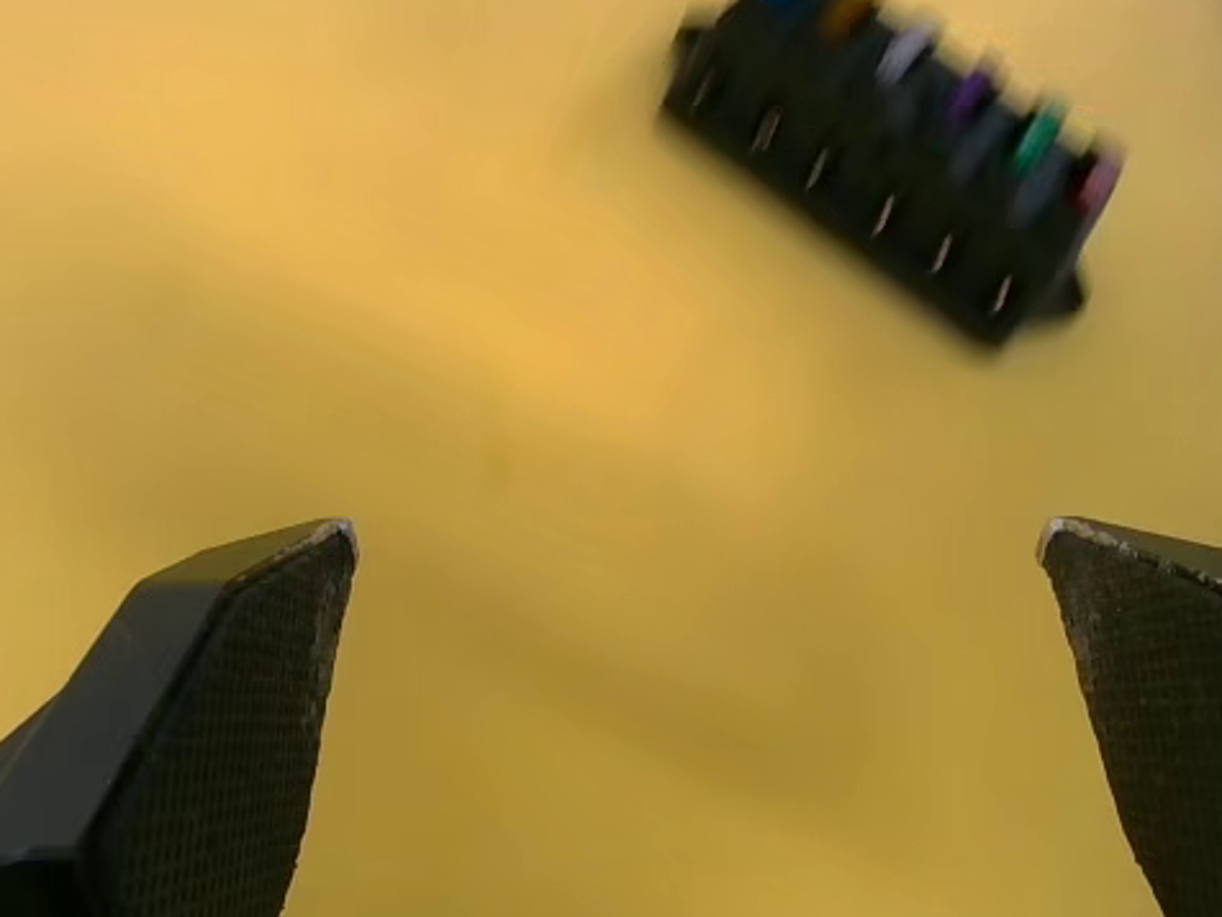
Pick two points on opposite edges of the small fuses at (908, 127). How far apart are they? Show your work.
True size ≈ 4.3 cm
Edges: (832, 232), (957, 62)
Size in pixels = √((957 - 832)² + (232 - 62)²) = 211 px
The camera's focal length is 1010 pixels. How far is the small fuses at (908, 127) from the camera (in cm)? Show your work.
Distance from the camera = focal length × true size / size in pixels = 1010 × 4.3 / 211 = 20.6 cm
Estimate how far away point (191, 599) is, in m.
0.073
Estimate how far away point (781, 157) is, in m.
0.208
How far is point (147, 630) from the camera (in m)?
0.070
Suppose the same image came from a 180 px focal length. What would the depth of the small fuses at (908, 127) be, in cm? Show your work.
Distance from the camera = focal length × true size / size in pixels = 180 × 4.3 / 211 = 3.7 cm
